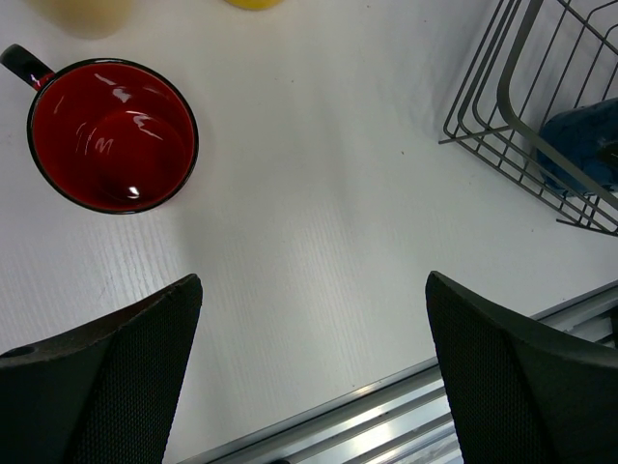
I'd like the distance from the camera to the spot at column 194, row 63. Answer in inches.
12.0
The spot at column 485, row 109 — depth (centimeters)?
38.7
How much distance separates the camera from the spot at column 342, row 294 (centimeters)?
34.9
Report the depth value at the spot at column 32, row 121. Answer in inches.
7.8
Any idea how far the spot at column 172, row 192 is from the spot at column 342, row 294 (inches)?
7.3
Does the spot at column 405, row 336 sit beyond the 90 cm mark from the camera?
No
